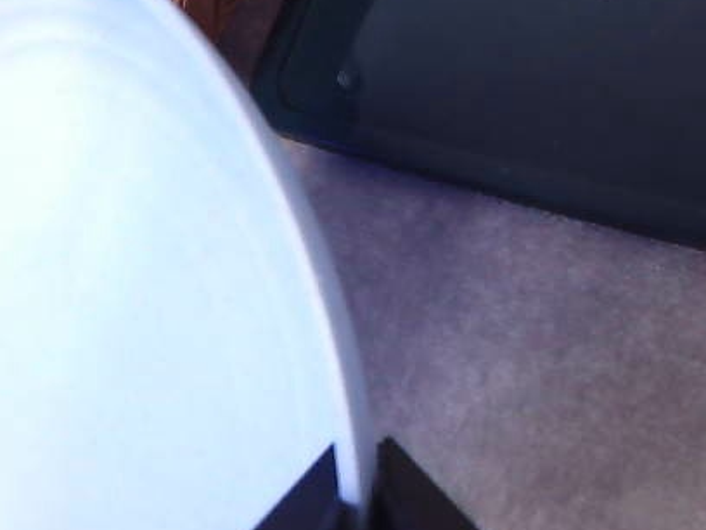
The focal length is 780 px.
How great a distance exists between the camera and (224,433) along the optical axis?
143 mm

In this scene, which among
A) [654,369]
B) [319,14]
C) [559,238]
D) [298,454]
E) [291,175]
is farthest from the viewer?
[319,14]

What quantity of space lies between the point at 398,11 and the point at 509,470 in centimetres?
19.0

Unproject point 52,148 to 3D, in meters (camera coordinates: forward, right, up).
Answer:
(0.162, -0.062, 0.024)

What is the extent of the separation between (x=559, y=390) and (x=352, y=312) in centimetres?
8.4

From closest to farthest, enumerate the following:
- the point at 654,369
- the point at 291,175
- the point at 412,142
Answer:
the point at 291,175
the point at 654,369
the point at 412,142

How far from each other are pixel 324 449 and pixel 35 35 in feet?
0.32

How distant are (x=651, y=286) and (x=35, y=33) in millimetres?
194

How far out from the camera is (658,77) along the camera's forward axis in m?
0.27

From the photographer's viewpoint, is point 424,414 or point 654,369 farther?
point 424,414

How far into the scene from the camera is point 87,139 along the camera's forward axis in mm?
155

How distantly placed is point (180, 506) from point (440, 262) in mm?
159

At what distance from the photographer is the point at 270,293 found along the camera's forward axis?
0.13m

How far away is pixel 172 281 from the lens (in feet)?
0.48

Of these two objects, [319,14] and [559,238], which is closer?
[559,238]

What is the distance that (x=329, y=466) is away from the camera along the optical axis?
107 millimetres

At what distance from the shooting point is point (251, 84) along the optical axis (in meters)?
0.35

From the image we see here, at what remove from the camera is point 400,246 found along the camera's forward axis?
0.30m

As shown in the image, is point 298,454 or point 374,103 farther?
point 374,103

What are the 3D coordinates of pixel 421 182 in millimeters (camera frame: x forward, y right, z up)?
(300, 26, 32)

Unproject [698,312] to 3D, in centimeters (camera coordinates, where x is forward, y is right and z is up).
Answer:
(24.4, 10.8, -1.5)

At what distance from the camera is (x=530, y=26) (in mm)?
297

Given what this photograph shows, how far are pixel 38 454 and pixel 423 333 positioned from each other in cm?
14.3
